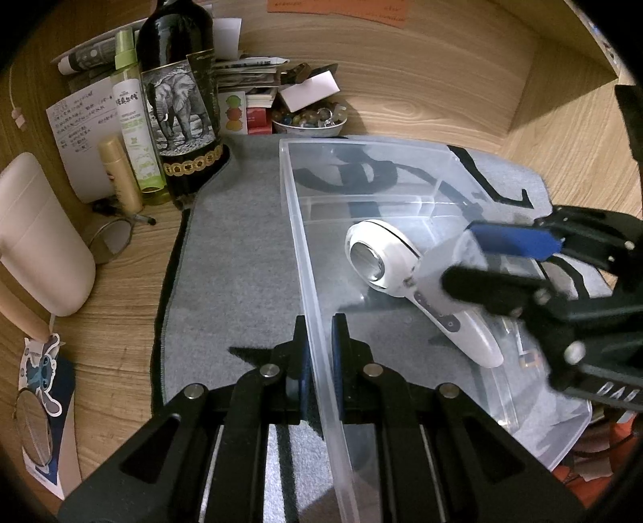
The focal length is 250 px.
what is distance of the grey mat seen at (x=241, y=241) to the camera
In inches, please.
Roughly 8.1in
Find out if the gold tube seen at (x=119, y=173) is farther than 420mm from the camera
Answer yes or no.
No
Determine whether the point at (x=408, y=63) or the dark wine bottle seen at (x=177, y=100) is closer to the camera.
The dark wine bottle seen at (x=177, y=100)
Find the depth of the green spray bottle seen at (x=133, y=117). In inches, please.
Roughly 6.2in
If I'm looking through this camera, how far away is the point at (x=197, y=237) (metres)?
Roughly 0.204m
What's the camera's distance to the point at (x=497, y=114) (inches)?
Roughly 14.3in
